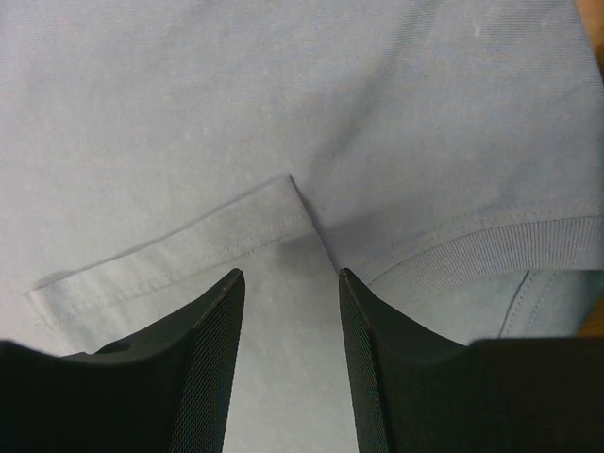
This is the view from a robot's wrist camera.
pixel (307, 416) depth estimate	20.1 cm
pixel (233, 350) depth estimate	12.7 cm
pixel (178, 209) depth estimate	17.9 cm
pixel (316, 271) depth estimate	17.1 cm
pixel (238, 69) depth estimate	15.0 cm
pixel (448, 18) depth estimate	12.6 cm
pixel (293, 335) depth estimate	18.6 cm
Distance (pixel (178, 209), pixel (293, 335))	8.4 cm
